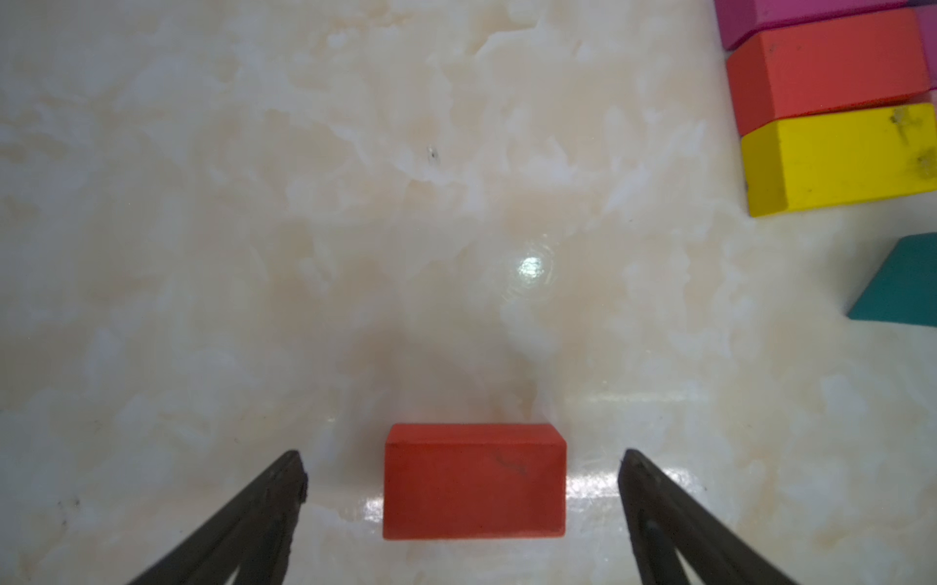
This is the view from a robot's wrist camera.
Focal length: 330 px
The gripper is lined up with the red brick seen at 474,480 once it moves 0.003 metres right and 0.013 metres down.
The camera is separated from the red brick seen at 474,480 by 0.107 metres.
